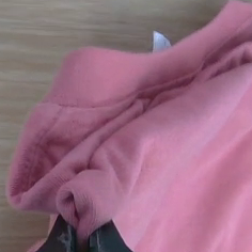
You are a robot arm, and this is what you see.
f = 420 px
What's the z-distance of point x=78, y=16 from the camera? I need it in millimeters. 273 mm
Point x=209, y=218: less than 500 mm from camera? yes
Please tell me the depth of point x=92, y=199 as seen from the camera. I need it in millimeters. 127 mm
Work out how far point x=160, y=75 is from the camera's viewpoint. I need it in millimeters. 240 mm
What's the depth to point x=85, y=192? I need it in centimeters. 12.8 cm
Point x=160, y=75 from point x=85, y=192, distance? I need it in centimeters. 12.7 cm
